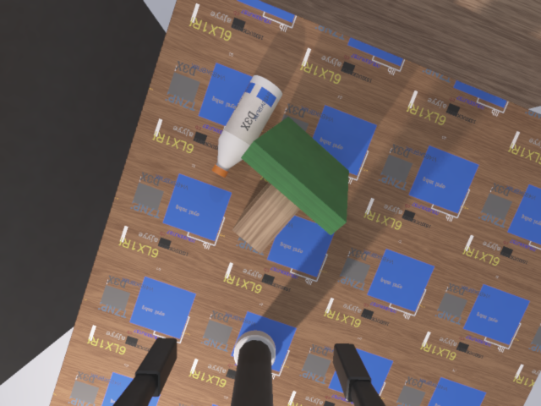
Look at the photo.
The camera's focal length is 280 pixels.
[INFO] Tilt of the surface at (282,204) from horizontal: 0 deg
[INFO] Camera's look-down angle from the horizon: 84 deg
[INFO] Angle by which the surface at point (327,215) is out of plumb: 65 deg
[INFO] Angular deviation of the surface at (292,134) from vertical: 25 deg
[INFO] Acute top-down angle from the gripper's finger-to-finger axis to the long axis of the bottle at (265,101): 63 deg
